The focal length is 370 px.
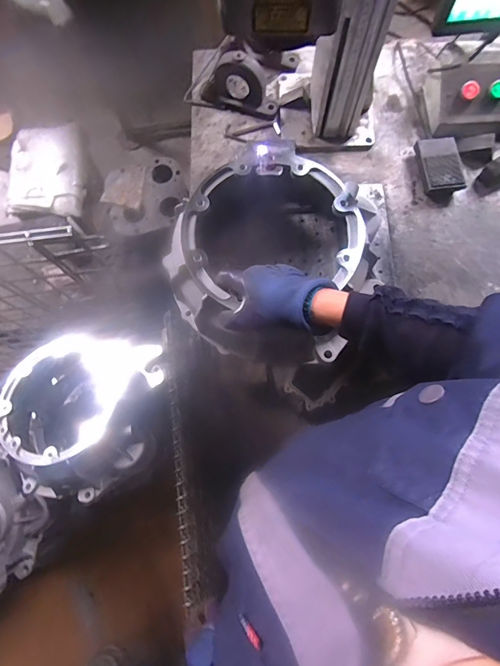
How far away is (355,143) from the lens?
2.243 feet

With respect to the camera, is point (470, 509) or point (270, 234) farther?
point (270, 234)

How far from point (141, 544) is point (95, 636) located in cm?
29.7

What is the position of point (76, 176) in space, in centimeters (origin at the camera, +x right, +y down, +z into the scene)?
(-56.1, -50.7, 120.3)

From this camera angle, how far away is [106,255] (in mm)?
1130

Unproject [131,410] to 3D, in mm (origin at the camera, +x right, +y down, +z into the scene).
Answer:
(-227, 148, 715)

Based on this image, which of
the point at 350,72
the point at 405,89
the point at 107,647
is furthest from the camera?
the point at 107,647

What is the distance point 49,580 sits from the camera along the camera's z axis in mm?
1007

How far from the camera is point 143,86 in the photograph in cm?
148.2

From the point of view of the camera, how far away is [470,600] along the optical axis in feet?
0.45

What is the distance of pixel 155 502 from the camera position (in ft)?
3.26

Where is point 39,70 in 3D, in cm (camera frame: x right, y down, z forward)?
(-84.2, -105.4, 149.2)

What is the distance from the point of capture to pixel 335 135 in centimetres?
67.9

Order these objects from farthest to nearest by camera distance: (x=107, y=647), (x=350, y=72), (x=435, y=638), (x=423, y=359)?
(x=107, y=647), (x=350, y=72), (x=423, y=359), (x=435, y=638)

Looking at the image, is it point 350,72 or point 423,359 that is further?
point 350,72

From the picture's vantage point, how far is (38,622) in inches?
39.49

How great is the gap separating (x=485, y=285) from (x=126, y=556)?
1.08 m

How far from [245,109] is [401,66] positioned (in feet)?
1.07

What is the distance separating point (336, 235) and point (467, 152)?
282mm

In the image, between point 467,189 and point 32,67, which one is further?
point 32,67

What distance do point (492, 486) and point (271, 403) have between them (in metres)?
1.12

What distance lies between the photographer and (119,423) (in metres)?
0.70

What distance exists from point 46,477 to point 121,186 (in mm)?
744
